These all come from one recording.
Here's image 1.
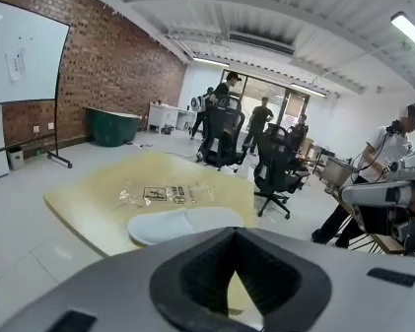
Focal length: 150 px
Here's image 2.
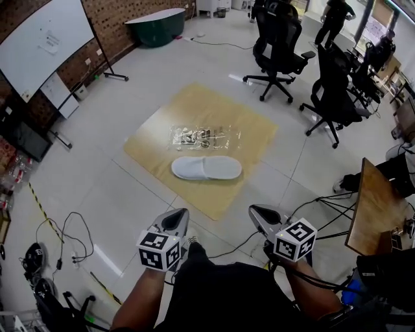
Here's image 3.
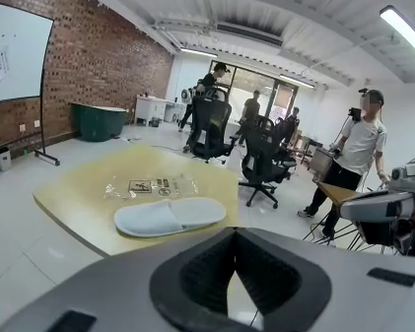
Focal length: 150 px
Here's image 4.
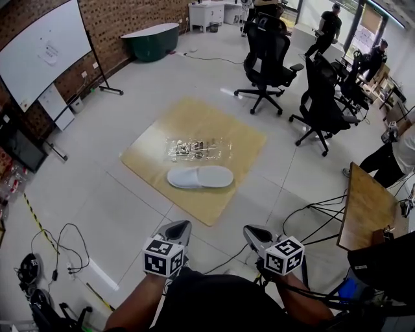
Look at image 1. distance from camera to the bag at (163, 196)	1.6 feet
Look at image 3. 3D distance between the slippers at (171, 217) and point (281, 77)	17.4 feet
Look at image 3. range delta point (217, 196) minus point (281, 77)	-11.3 feet
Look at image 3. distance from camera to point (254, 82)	14.0 feet
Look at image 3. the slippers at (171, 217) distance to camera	1.2 feet
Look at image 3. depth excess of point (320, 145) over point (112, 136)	3.6 feet
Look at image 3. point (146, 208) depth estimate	1.3 feet
